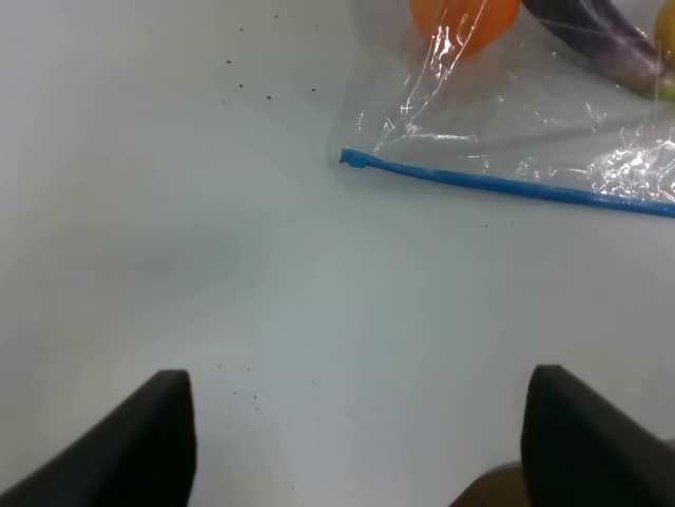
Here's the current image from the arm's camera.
By my estimate, the surface at column 181, row 229 is 41.4 centimetres from the camera.
By my estimate, the surface at column 514, row 26 is 46.1 centimetres from the camera.
By my estimate, the surface at column 593, row 294 is 40.3 centimetres from the camera.
By my estimate, the surface at column 648, row 36 is 44.5 centimetres from the camera.
